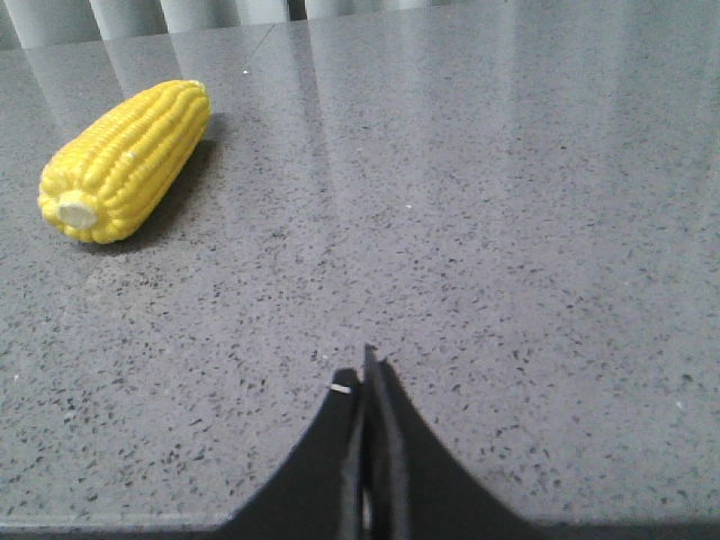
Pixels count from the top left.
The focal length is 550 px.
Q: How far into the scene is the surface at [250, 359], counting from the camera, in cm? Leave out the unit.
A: 20.1
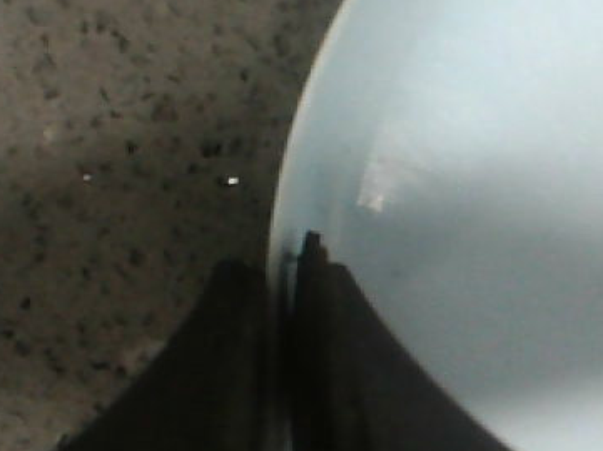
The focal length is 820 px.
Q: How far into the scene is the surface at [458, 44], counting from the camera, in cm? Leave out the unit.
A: 12.8
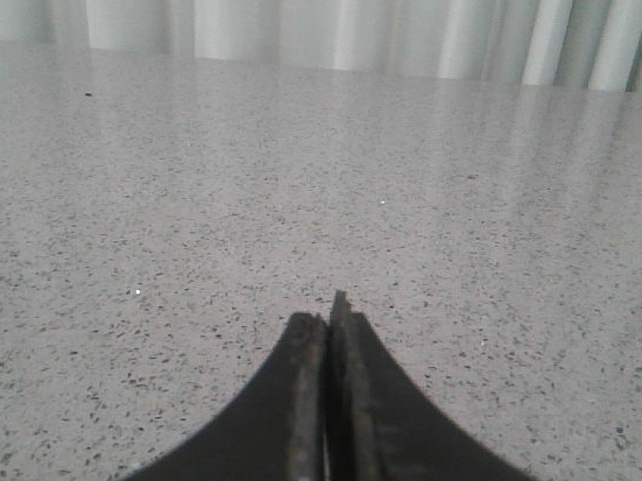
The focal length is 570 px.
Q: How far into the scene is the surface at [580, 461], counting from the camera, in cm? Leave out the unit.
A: 19.0
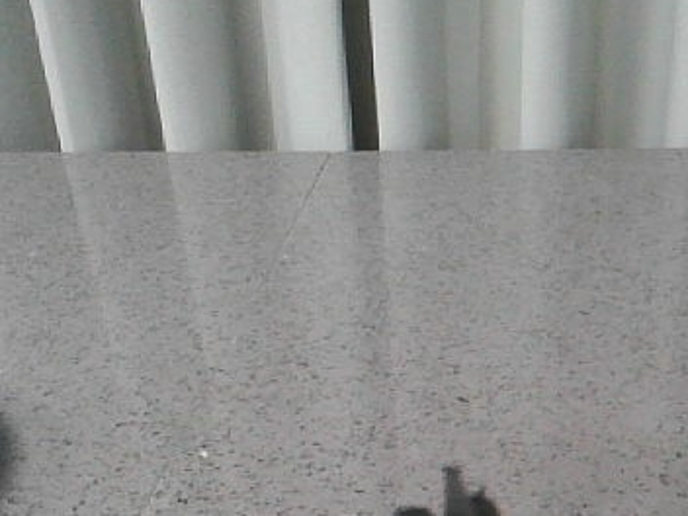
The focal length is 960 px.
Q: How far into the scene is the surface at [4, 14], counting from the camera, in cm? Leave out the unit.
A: 80.7
